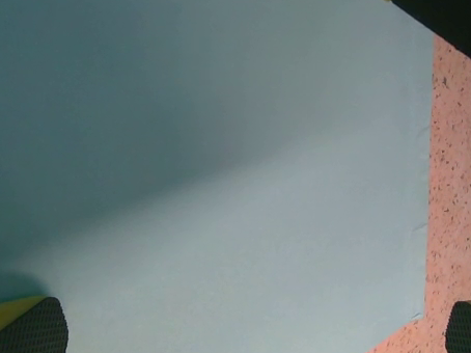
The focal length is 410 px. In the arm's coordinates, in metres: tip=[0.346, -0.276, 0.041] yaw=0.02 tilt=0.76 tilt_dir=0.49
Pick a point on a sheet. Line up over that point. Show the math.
Sheet: at (187, 180)
Spot straight below the gripper: (186, 275)
Error right in the image: about 0.002 m
Error up in the image: about 0.028 m
Image right, in the arm's axes = (cos(yaw), sin(yaw)) = (cos(0.02), sin(0.02)) = (1.000, 0.020)
Image up, in the arm's axes = (-sin(yaw), cos(yaw)) = (-0.020, 1.000)
Move = error right * image right + error up * image up = 0.002 * (1.000, 0.020) + 0.028 * (-0.020, 1.000) = (0.001, 0.028) m
Target = tip + move = (0.346, -0.276) + (0.001, 0.028) = (0.347, -0.248) m
Length of the move = sqrt(0.001^2 + 0.028^2) = 0.028 m
Lined up before moving (within 0.02 m)? 0.028 >= 0.02, so no
